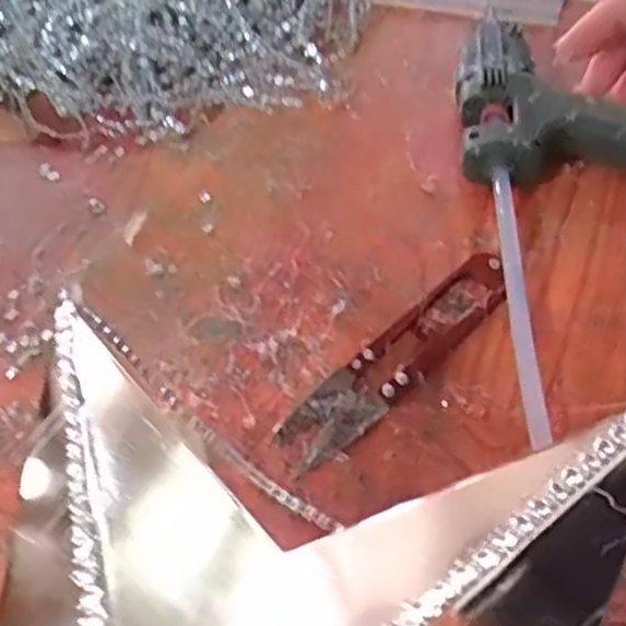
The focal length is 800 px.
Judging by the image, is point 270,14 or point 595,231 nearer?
point 595,231

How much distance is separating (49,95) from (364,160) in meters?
0.168

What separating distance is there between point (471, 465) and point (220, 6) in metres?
0.288

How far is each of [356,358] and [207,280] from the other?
0.080 metres

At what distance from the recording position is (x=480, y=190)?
35.3 cm

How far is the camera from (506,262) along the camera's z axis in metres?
0.315

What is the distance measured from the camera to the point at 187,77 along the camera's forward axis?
16.48 inches

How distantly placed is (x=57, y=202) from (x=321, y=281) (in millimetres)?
137

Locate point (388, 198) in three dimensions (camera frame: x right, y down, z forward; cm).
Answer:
(3.5, -5.2, 36.2)

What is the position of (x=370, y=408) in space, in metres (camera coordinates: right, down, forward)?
(0.021, 0.035, 0.293)

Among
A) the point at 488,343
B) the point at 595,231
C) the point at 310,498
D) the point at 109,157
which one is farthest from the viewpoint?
the point at 109,157

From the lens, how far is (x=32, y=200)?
38.3 cm

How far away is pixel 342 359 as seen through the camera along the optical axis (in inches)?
12.11

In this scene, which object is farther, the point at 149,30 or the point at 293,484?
the point at 149,30

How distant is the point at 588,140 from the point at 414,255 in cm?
9.6

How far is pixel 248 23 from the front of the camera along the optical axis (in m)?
0.430

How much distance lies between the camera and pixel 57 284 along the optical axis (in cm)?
34.8

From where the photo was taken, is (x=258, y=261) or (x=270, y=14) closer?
(x=258, y=261)

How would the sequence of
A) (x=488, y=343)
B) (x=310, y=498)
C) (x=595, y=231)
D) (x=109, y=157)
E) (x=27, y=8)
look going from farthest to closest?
(x=27, y=8)
(x=109, y=157)
(x=595, y=231)
(x=488, y=343)
(x=310, y=498)

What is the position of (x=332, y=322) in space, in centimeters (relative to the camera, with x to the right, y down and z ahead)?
(0.8, 0.4, 32.0)

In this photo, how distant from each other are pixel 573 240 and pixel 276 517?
170 mm

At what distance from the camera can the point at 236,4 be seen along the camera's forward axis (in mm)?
435

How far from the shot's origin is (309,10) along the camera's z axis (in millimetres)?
437
